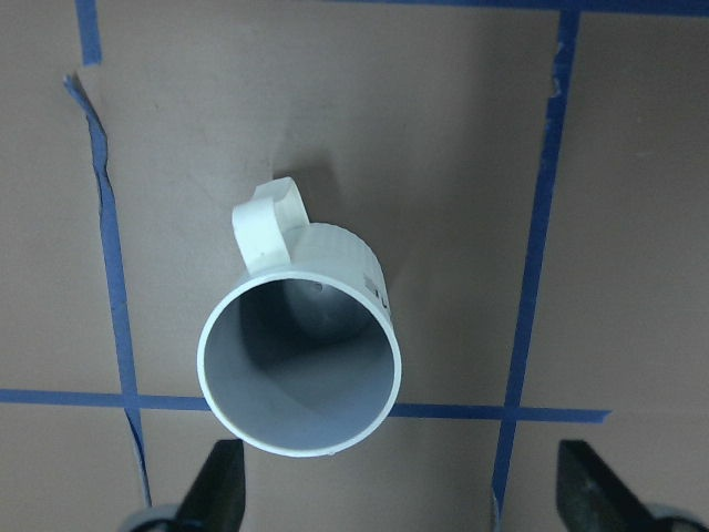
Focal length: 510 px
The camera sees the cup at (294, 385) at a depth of 24.3 centimetres.
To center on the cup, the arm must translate left.
